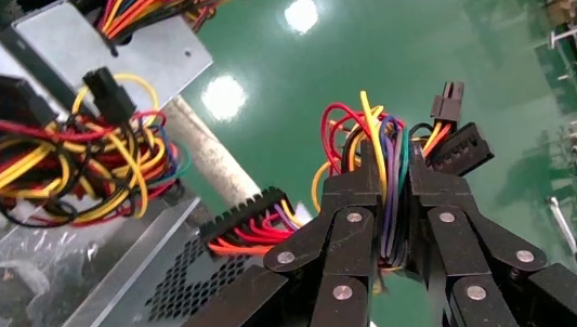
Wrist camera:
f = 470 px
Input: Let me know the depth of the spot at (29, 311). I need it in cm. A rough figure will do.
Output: 33cm
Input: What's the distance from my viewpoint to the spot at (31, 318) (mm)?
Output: 333mm
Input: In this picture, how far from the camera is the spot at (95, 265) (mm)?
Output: 370mm
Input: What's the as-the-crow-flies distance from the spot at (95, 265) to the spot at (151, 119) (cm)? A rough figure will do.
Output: 19cm
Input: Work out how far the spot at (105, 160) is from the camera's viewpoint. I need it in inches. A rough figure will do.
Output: 8in
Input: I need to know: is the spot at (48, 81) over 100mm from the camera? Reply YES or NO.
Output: YES
